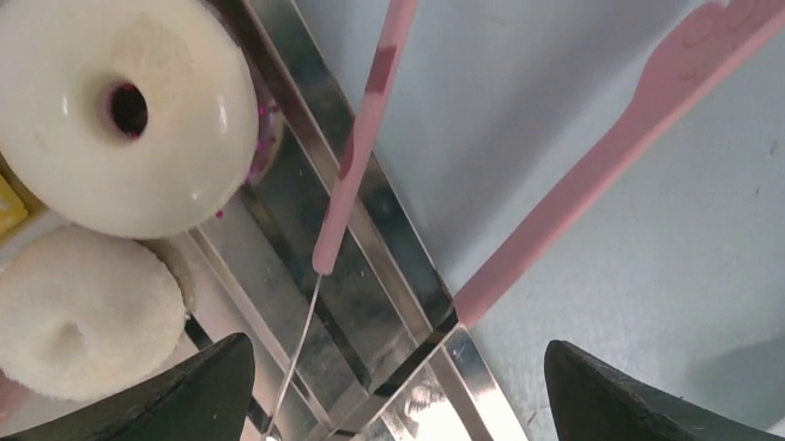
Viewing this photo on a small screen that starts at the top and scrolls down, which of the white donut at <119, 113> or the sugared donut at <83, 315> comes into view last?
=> The sugared donut.
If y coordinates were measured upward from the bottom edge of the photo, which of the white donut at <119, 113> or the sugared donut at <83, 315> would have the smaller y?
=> The sugared donut.
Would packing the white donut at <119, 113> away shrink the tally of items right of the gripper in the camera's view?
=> No.
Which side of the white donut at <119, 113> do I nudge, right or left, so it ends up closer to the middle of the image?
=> Left.
